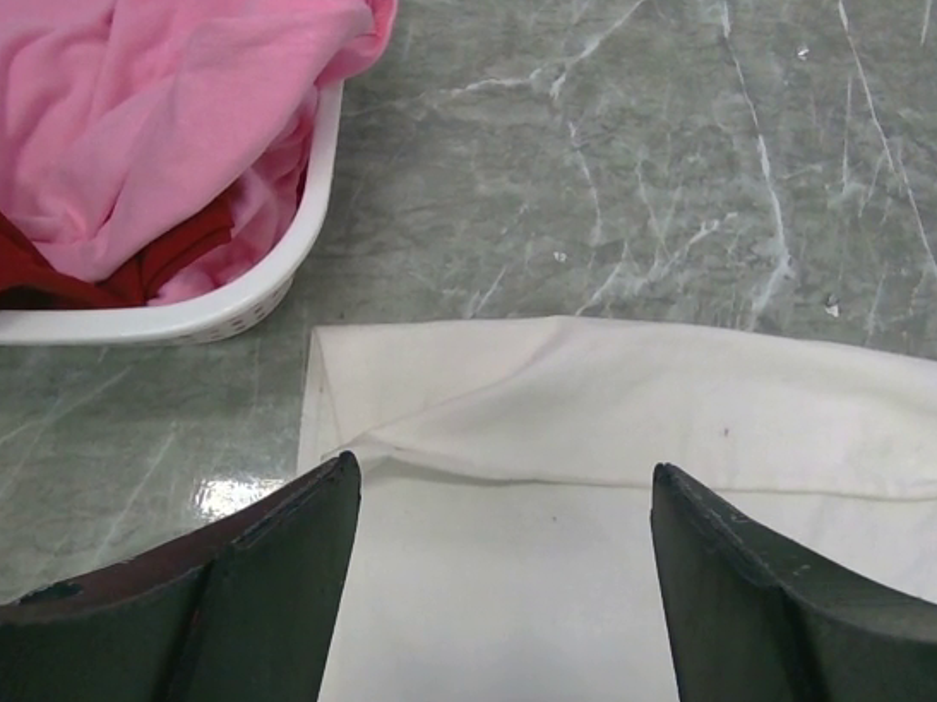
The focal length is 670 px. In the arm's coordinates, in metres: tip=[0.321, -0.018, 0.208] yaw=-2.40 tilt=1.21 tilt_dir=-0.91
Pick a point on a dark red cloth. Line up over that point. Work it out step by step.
Dark red cloth: pixel (21, 279)
Going straight down, the gripper lands at: (436, 552)
Error right in the picture ≈ -0.156 m
Error up in the picture ≈ 0.079 m
Picture right, in the arm's axes = (cos(yaw), sin(yaw)) = (cos(-2.40), sin(-2.40)) = (-0.737, -0.675)
Picture up, in the arm's axes = (-sin(yaw), cos(yaw)) = (0.675, -0.737)
Move = error right * picture right + error up * picture up = -0.156 * (-0.737, -0.675) + 0.079 * (0.675, -0.737) = (0.168, 0.047) m
Goal = tip + move = (0.321, -0.018) + (0.168, 0.047) = (0.489, 0.029) m
Length of the move = sqrt(0.168^2 + 0.047^2) = 0.174 m
Lined up before the move (within 0.02 m)? 0.174 >= 0.02, so no
